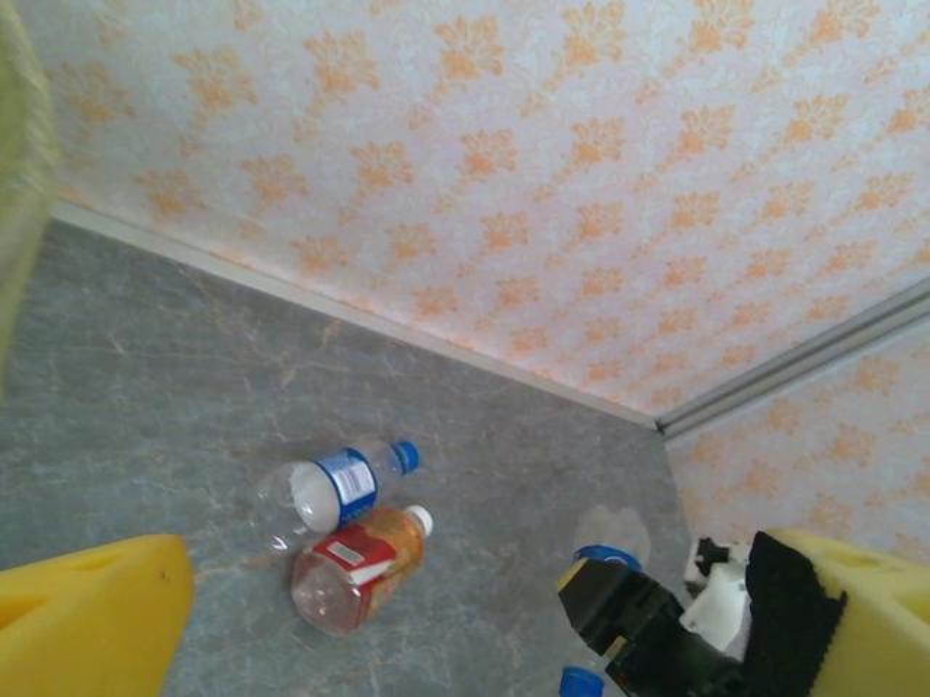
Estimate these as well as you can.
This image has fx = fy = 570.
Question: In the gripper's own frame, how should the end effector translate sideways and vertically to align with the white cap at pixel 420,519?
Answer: Left by 4 cm; down by 27 cm

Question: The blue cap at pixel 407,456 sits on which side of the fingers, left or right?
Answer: Left

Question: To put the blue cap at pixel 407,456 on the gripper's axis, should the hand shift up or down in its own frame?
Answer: Down

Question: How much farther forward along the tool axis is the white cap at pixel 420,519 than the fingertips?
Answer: About 31 cm

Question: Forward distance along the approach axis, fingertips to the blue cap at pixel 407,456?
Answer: About 35 cm

